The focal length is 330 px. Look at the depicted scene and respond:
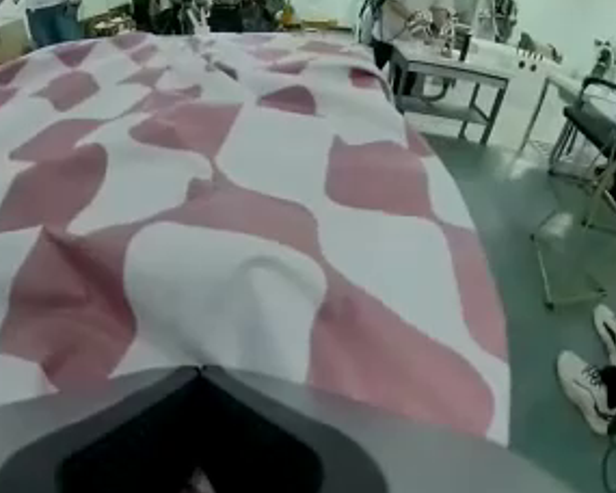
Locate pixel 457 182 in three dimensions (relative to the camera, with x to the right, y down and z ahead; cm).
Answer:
(82.7, -32.9, 180.2)

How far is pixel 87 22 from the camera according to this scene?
313.0 cm

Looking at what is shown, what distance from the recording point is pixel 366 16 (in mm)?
2125

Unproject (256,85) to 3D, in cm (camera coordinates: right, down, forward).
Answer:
(-5.0, -17.6, 33.1)

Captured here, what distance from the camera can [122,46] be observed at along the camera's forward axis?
42.9cm

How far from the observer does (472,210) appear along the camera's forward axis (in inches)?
64.61

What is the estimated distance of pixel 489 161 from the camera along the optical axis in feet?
6.73

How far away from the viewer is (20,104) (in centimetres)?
24.7

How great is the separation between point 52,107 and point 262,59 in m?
0.29

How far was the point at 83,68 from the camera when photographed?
1.143 feet

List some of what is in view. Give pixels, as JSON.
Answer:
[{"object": "tablecloth", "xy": [145, 202]}]

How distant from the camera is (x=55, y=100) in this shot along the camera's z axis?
26.5 cm
